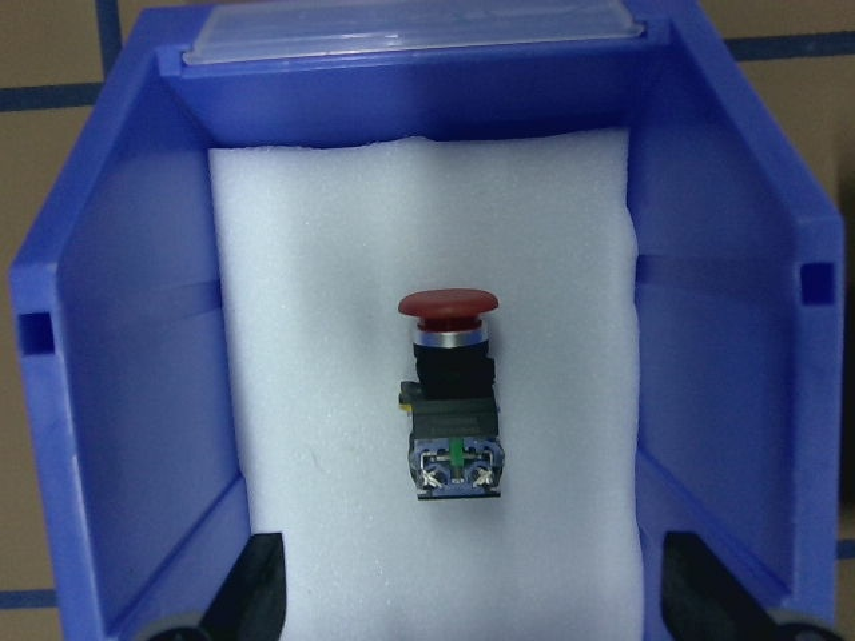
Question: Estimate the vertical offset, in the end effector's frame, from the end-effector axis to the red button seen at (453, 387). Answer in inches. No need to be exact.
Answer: It's 1 in up in the gripper's frame.

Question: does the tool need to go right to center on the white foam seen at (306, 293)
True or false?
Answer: false

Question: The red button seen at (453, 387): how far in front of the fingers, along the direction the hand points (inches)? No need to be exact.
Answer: 3 in along the approach axis.

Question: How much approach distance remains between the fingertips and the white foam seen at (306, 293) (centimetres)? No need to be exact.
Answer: Roughly 10 cm.

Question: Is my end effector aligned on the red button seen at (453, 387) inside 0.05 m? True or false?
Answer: true

